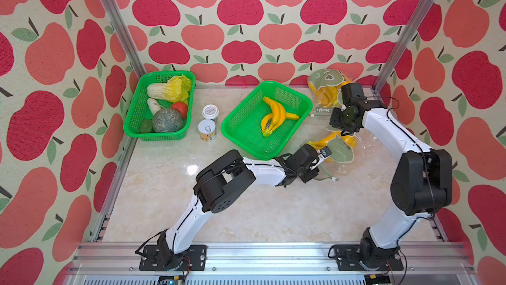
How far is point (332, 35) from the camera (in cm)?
106.0
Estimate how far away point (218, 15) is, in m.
0.989
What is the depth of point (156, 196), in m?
0.885
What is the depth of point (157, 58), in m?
1.142
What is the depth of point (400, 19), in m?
0.991
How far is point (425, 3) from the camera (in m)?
0.904
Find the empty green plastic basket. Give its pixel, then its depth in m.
(243, 124), 1.077 m
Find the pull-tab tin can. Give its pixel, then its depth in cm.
(207, 128), 100.8 cm
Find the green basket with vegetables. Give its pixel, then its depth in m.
(161, 105), 1.109 m
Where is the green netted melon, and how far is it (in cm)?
(166, 120), 96.0 cm
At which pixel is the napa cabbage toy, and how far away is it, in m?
(177, 89), 1.086 m
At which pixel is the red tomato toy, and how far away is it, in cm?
(179, 106), 106.6 cm
